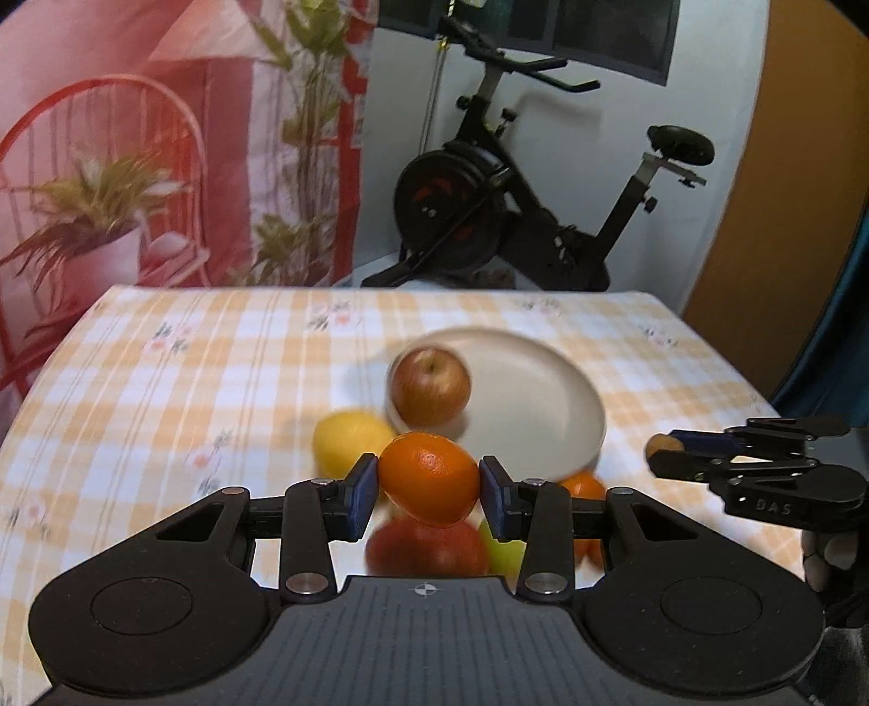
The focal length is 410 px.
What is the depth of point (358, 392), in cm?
36.4
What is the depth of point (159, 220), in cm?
52.2
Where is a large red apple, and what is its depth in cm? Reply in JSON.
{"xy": [429, 385], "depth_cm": 29.9}
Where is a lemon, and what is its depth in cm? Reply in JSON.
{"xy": [345, 435], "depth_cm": 25.8}
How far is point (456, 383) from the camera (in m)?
0.305
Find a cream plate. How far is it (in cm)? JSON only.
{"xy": [532, 413], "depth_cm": 36.4}
